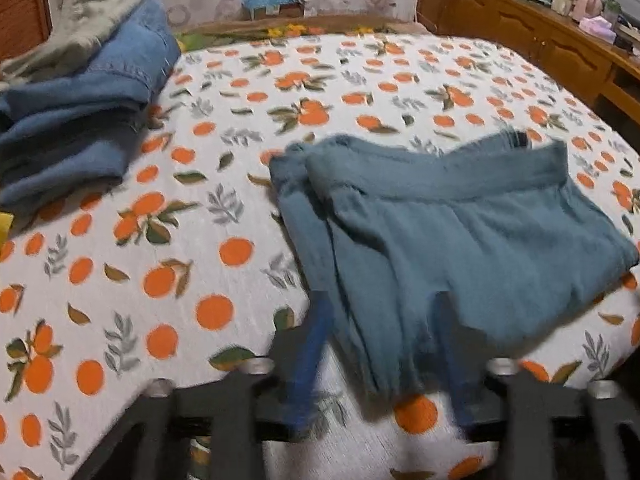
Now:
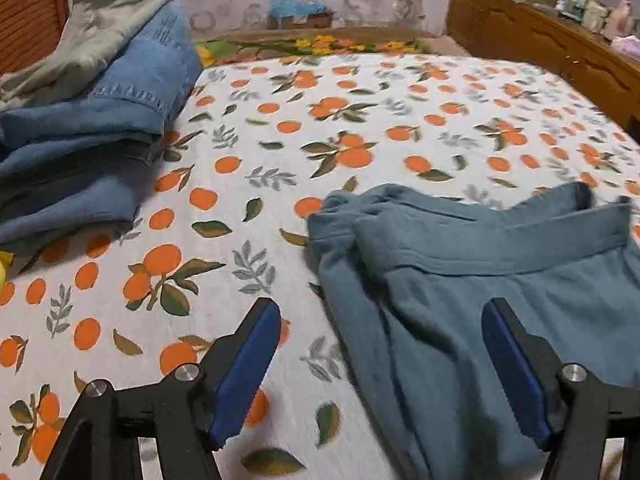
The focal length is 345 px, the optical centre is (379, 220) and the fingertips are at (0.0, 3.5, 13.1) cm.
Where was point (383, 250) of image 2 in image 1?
[327, 174]
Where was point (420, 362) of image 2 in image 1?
[359, 262]
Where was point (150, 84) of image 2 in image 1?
[138, 61]
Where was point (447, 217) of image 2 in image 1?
[391, 158]
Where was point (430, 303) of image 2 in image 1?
[368, 215]
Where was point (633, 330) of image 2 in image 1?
[571, 254]
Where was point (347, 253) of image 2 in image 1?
[301, 184]
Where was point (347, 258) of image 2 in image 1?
[300, 188]
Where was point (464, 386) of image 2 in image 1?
[400, 281]
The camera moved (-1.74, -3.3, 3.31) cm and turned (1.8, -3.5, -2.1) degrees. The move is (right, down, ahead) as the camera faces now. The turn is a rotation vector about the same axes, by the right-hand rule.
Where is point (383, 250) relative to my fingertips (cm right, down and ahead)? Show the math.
In image 1: (327, 174)
Lens distortion: small
Without the rotation = (327, 174) rotated by (-1.8, 3.5, 2.1) degrees = (350, 184)
Parallax in y = 184 - 250 = -66 px
Pixels from centre = 184 - 220 = -36 px
Depth = (focal length × move down - pixels from centre × move ahead) / parallax = (345 × (-3.3) - (-36) × 3.31) / (-66) = (-1138.5 - (-119.16)) / (-66) = -1019.34 / (-66) = 15.4 cm
Right of the camera = (x - centre x) × depth / focal length = (383 - 379) × 15.4 / 345 = 0.2 cm
Down from the camera = (y - centre y) × depth / focal length = (250 - 220) × 15.4 / 345 = 1.3 cm
From the fingertips = (right, down, depth) - fingertips = (0.2, 1.3, 15.4) - (0.0, 3.5, 13.1) = (0.2, -2.2, 2.3) cm
Would closing now pinch that exact spot? no
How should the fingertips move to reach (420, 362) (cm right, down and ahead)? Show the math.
In image 1: (359, 262)
Lens distortion: too large to triangulate
Estimated depth ≈ 13.0 cm
Right of the camera ≈ 1.7 cm
Down from the camera ≈ 5.7 cm
From the fingertips = (right, down, depth) - fingertips = (1.7, 5.7, 13.0) - (0.0, 3.5, 13.1) = (1.7, 2.2, -0.1) cm
Would closing now pinch that exact spot? no
